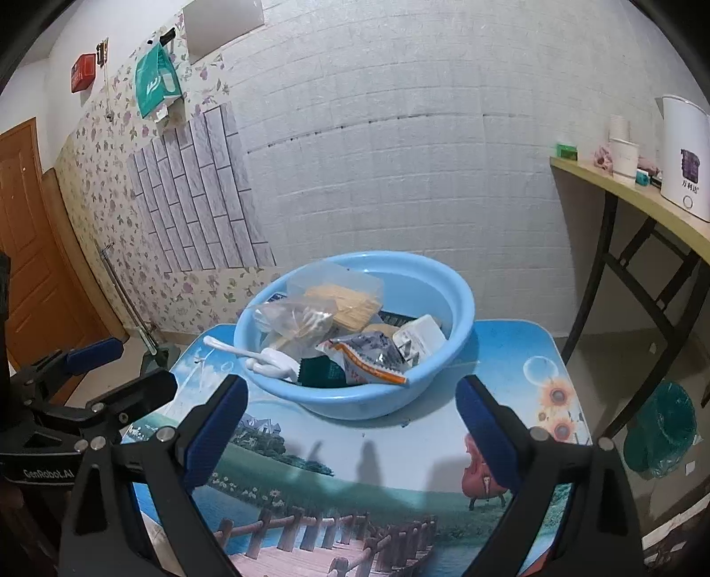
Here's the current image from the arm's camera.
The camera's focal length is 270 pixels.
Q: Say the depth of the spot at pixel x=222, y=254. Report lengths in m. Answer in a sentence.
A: The camera sees the spot at pixel x=222, y=254 at a depth of 0.945 m.
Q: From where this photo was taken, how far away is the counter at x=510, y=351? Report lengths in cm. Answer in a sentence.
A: The camera sees the counter at x=510, y=351 at a depth of 30.1 cm.
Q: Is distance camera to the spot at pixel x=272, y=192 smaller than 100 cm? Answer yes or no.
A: yes
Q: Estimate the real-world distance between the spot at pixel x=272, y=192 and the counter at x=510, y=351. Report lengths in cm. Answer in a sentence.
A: The spot at pixel x=272, y=192 and the counter at x=510, y=351 sit about 75.7 cm from each other.
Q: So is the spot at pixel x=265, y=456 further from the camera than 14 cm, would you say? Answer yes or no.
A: yes
